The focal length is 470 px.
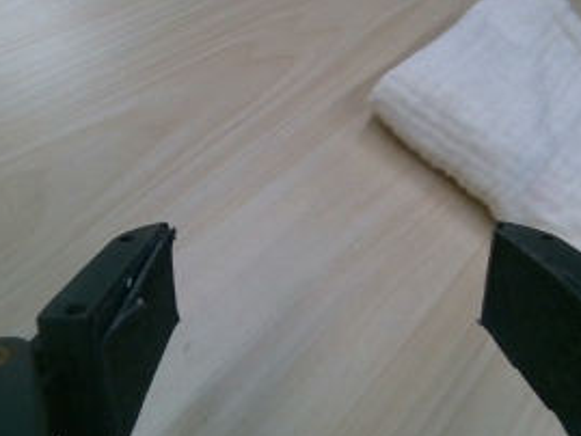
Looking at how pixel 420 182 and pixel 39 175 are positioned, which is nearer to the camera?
pixel 39 175

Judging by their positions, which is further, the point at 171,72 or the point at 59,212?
the point at 171,72

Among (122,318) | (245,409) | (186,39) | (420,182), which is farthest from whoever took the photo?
(186,39)

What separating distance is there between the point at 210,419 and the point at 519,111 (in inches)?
6.94

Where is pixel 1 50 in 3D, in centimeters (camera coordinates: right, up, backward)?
(-13.4, 7.7, -21.5)

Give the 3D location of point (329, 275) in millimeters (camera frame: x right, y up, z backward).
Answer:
(15, -22, -181)

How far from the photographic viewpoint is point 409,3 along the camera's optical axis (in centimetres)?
28.8

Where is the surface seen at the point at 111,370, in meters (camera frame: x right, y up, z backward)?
(-0.027, -0.023, -0.069)

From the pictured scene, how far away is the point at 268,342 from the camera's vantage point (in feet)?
0.534

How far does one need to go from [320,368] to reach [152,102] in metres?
0.137

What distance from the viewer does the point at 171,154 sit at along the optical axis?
7.82 inches

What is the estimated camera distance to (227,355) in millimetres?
158

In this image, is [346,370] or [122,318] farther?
[346,370]

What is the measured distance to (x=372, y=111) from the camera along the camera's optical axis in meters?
0.233

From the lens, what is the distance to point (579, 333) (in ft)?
0.234

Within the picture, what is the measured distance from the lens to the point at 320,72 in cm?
24.1

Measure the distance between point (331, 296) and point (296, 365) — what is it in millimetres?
30

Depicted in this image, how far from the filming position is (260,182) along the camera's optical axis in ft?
0.651

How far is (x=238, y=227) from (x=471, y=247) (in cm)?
9.8

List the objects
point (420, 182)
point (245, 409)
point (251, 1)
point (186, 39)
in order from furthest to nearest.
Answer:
point (251, 1) → point (186, 39) → point (420, 182) → point (245, 409)

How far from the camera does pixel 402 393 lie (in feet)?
0.528

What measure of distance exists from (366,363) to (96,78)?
17.1cm

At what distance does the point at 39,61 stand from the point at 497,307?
0.218 m
